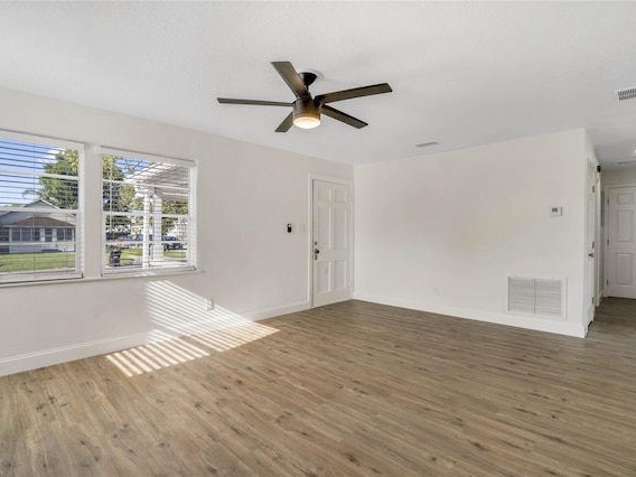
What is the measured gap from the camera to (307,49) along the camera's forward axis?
94.0 inches

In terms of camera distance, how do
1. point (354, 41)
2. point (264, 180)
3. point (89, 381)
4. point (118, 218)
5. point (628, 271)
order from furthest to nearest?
point (628, 271) → point (264, 180) → point (118, 218) → point (89, 381) → point (354, 41)

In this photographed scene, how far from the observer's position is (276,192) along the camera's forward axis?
5246 millimetres

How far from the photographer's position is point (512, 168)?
4.68 m

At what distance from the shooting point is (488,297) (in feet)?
16.1

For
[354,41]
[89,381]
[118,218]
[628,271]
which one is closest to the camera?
[354,41]

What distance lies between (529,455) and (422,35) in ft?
8.84

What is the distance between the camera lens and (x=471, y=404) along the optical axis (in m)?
2.53

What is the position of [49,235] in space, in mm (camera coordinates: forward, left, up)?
(3400, 2656, 28)

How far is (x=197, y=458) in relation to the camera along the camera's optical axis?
197 cm

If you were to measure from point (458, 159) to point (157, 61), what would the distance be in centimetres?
430

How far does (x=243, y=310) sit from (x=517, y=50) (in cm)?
426

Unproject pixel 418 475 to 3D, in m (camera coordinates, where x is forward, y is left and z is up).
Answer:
(1.80, -0.54, -1.28)

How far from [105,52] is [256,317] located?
3.62 m

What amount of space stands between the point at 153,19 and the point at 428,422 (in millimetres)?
3185

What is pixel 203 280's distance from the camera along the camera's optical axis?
4.41m

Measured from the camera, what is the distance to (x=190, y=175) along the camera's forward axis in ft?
14.3

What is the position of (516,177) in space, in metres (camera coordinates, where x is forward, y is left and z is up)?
(4.64, -2.80, 0.86)

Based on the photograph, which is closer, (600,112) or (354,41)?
(354,41)

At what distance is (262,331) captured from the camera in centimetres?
445

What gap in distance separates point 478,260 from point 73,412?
4994mm

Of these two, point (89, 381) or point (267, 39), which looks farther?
point (89, 381)
